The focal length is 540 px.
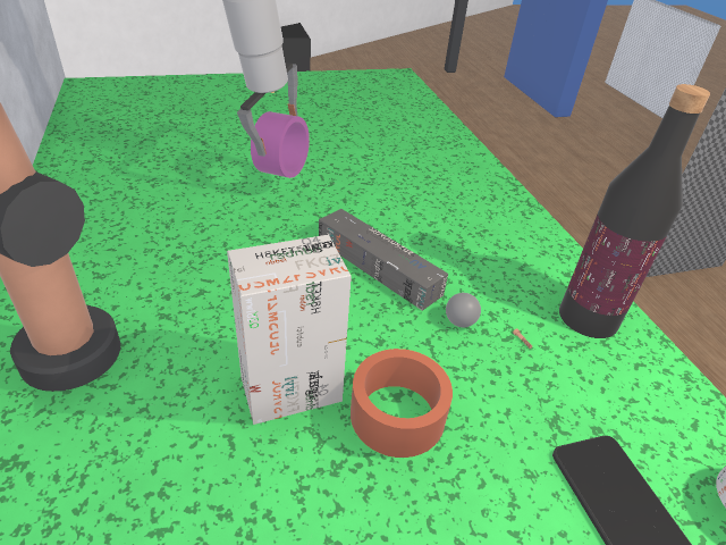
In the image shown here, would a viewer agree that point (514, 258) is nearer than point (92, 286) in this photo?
No

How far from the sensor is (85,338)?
0.569 m

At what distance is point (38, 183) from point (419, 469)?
0.421 meters

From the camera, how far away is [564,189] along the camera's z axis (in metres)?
2.377

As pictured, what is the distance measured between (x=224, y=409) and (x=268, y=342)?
126 millimetres

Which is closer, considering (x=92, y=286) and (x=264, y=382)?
(x=264, y=382)

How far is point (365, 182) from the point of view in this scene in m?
0.938

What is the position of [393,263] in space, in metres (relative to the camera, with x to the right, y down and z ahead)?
(0.039, -0.011, 0.703)

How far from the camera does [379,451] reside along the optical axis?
532 mm

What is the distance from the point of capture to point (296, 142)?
855 millimetres

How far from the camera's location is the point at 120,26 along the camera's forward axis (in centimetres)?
253.1

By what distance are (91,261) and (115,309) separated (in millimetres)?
108

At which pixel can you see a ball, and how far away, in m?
[463, 310], 0.650 m

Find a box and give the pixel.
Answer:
[385, 259]

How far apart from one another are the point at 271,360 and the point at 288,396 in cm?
6.1

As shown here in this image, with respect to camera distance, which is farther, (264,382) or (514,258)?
(514,258)

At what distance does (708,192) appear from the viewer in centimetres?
172.3

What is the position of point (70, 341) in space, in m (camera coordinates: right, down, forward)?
(-0.298, 0.070, 0.553)

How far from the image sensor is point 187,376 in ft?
1.935
